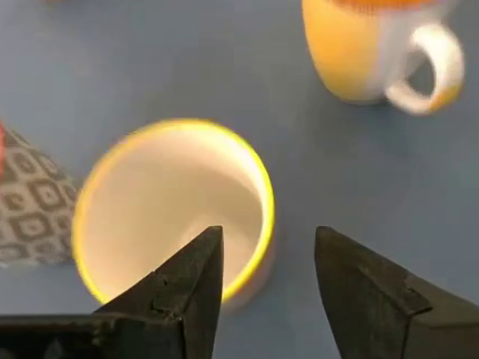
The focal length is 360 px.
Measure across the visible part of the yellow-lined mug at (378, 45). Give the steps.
Physical size ~ 8.2 cm
Endpoints: (308, 45), (459, 45)
Size in pixels = 459 - 308 = 151 px
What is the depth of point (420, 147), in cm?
24.5
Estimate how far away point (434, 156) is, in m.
0.24
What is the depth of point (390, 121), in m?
0.26
